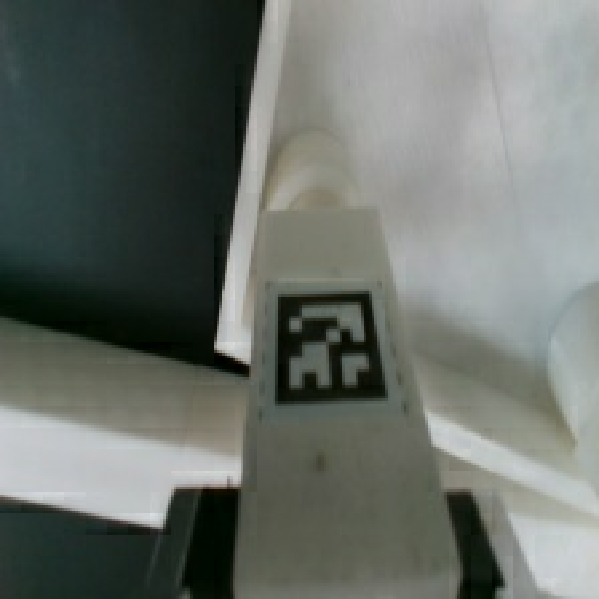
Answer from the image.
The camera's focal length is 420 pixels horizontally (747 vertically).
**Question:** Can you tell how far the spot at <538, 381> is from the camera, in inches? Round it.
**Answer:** around 7 in

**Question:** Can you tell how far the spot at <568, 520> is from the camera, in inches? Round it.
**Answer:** around 6 in

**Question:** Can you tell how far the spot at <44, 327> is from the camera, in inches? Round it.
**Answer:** around 6 in

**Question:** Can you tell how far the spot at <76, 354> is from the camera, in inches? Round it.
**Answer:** around 6 in

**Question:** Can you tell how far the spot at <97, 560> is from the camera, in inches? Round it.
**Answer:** around 7 in

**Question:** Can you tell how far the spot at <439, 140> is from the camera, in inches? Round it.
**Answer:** around 6 in

